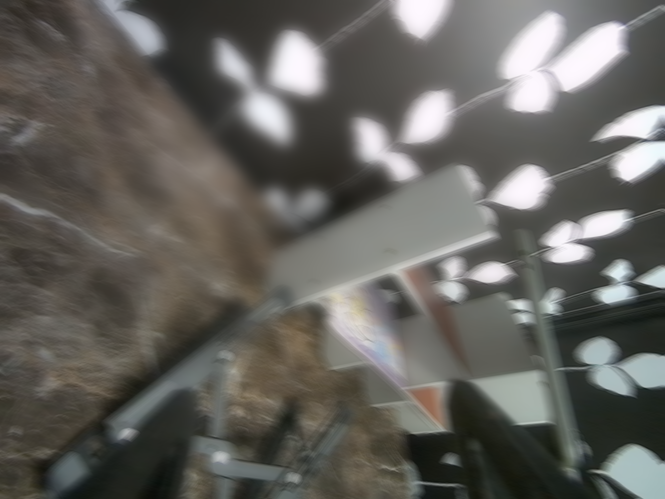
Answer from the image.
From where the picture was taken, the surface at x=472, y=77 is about 47.2 cm away.
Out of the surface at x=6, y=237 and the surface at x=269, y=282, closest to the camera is the surface at x=6, y=237.
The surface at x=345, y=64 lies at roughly 46.6 cm from the camera.
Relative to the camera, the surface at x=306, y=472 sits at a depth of 34.8 cm.
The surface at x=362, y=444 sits 61.6 cm from the camera.
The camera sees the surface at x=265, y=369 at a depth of 44.2 cm.
